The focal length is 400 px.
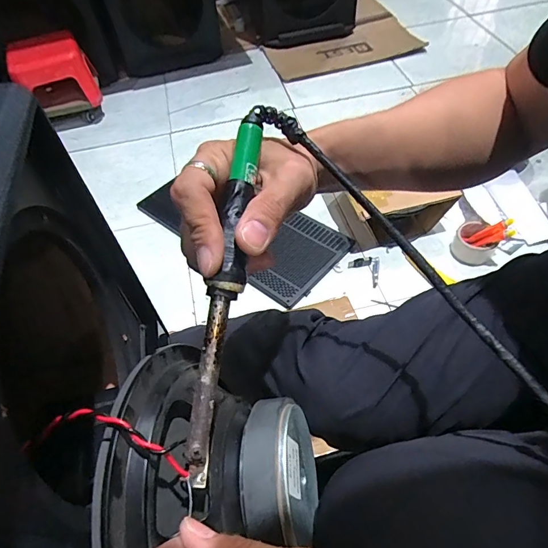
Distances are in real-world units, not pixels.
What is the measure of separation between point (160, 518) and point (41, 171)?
23.2 cm

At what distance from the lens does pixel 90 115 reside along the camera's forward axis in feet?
4.609

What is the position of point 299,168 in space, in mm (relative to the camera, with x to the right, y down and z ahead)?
(16, -64, 255)

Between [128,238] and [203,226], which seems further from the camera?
[128,238]

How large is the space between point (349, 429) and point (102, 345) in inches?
11.63

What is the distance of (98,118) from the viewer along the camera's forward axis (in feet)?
4.645

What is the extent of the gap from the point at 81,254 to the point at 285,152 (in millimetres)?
184

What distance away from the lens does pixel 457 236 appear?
92.5cm

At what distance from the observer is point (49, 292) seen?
361 millimetres

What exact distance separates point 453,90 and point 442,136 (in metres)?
0.050

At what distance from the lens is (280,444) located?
241 millimetres

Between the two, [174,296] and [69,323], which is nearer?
[69,323]

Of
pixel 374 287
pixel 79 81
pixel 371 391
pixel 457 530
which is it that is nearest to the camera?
pixel 457 530

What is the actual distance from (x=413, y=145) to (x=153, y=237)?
0.811m

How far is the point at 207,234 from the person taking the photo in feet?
0.725

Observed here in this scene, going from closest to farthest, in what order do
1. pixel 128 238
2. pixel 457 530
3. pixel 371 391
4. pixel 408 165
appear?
pixel 457 530 → pixel 371 391 → pixel 408 165 → pixel 128 238

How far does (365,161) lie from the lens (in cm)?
34.3

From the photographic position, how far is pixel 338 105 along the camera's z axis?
4.725 feet

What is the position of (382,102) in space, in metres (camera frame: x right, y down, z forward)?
(0.370, -0.577, 1.440)

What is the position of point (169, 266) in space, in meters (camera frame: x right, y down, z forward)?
(-0.258, -0.016, 0.993)

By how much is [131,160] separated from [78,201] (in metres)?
1.056

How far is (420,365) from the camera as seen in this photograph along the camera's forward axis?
0.306 m

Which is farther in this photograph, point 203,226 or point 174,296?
point 174,296
